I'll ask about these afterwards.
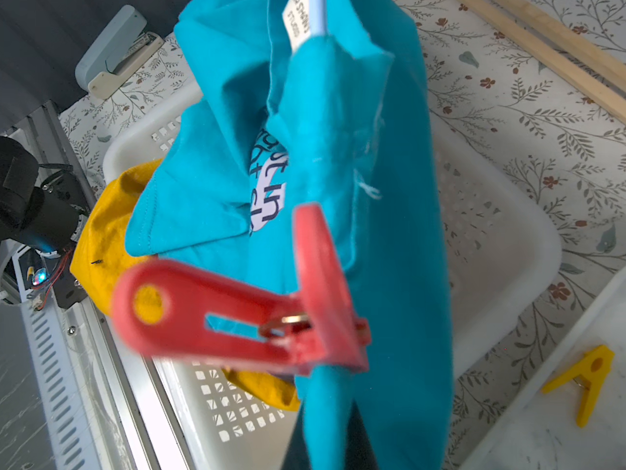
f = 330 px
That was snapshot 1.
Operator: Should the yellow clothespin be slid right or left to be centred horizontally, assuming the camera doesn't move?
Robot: left
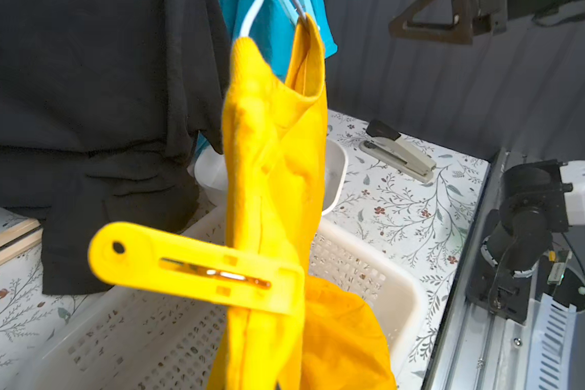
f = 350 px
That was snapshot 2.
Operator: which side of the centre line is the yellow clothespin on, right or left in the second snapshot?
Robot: left
